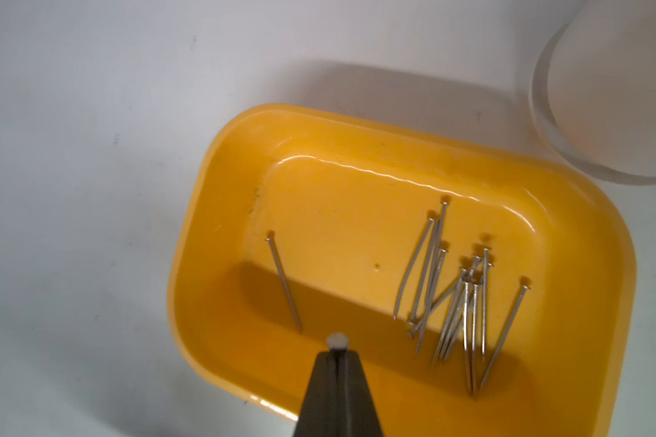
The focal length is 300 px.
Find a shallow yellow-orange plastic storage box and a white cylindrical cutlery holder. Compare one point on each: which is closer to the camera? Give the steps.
Shallow yellow-orange plastic storage box: at (213, 256), depth ≈ 21.4 cm
White cylindrical cutlery holder: at (647, 71), depth ≈ 12.3 cm
Compare the depths: 12.3 < 21.4
Closer: white cylindrical cutlery holder
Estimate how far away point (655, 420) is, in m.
0.188
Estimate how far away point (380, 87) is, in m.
0.244
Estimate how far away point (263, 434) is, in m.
0.230
